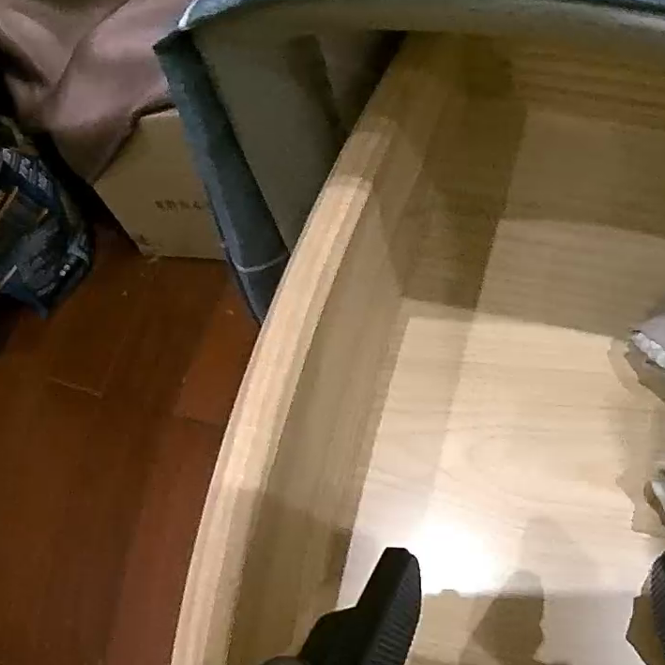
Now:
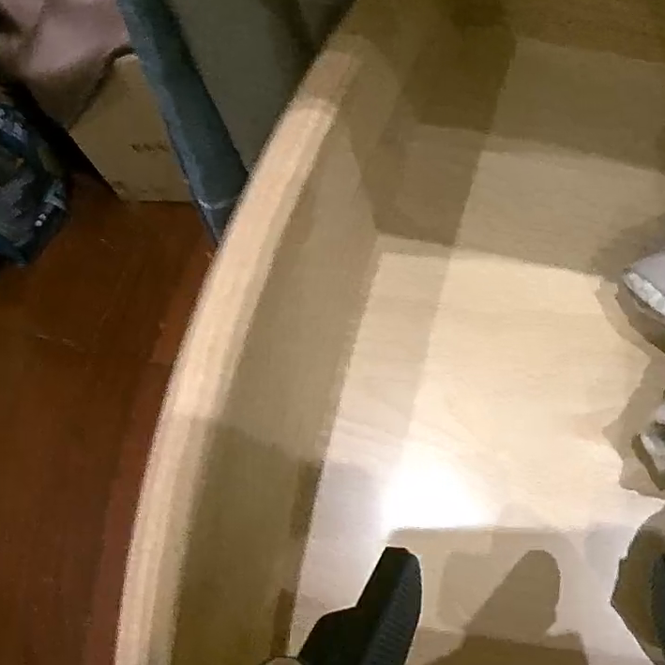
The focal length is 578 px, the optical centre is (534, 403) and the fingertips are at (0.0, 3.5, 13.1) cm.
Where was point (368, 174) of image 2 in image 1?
[394, 244]
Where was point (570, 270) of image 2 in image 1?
[583, 330]
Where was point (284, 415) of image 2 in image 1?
[322, 467]
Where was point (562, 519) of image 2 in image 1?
[579, 561]
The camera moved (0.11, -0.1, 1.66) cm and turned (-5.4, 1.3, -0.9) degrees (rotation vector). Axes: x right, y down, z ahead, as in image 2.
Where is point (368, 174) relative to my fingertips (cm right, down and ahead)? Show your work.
Match in image 1: (394, 244)
Lens distortion: too large to triangulate
Depth ~ 17.5 cm
Right of the camera ~ -5.5 cm
Down from the camera ~ -7.6 cm
From the fingertips = (right, down, depth) - fingertips = (-5.5, -7.6, 17.5) - (0.0, 3.5, 13.1) = (-5.5, -11.1, 4.4) cm
Would closing now pinch that exact spot? no
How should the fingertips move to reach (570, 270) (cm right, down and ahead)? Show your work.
Match in image 1: (583, 330)
Lens distortion: small
With the camera's turn undone = (583, 330) rotated by (5.4, -1.3, 0.9) degrees = (572, 275)
Parallax in y = 275 - 270 = 5 px, too small to triangulate
Depth ~ 21.2 cm
Right of the camera = (x - centre x) * depth / focal length = (570 - 534) * 21.2 / 578 = 1.3 cm
Down from the camera = (y - centre y) * depth / focal length = (270 - 403) * 21.2 / 578 = -4.9 cm
From the fingertips = (right, down, depth) - fingertips = (1.3, -4.9, 21.2) - (0.0, 3.5, 13.1) = (1.3, -8.4, 8.1) cm
Would closing now pinch that exact spot? no
